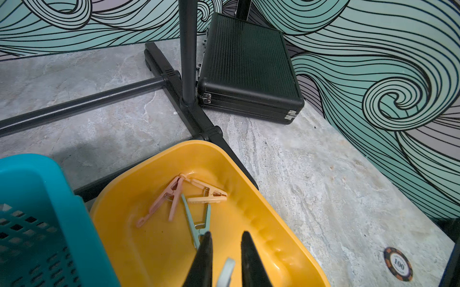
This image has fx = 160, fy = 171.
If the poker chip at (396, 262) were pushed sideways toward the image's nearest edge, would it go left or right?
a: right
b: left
a
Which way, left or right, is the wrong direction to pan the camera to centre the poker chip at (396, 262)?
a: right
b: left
b
